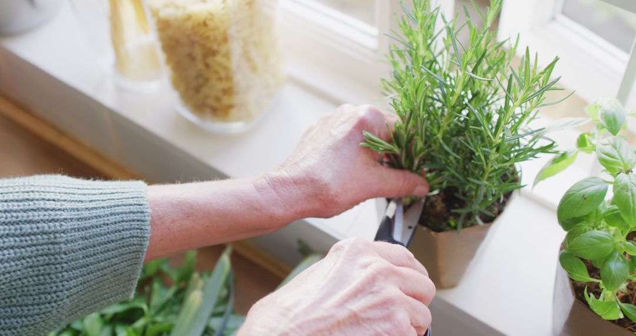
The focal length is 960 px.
**How far is the beige pot near (x=447, y=252) from me, looking through this camera? Report lengths in cm. Answer in a sentence.**
It's about 90.2 centimetres away.

